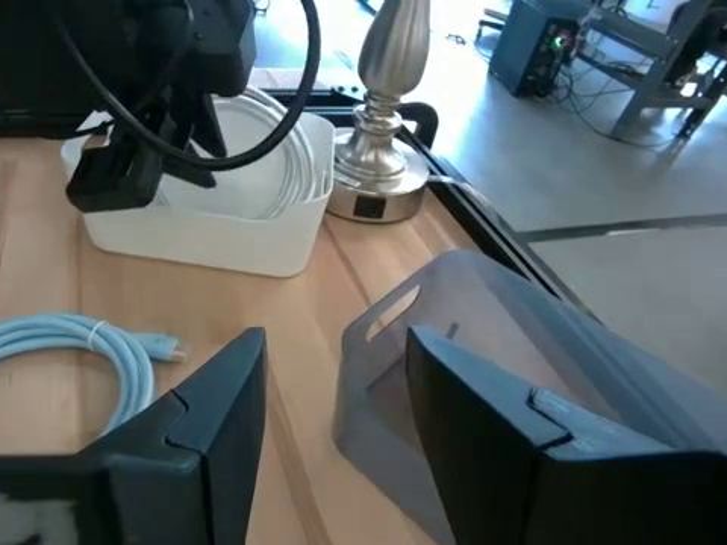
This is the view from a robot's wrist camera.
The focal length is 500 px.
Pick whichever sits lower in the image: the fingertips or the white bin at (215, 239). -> the fingertips
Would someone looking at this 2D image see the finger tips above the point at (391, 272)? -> no
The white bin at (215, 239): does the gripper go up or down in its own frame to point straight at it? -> down
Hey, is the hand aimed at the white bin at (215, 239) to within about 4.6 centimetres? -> no
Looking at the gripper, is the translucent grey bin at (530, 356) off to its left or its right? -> right
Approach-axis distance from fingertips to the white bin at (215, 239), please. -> roughly 25.7 centimetres
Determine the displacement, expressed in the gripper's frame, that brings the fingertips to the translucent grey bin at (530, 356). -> 14.0 centimetres right / 11.0 centimetres down / 18.6 centimetres forward
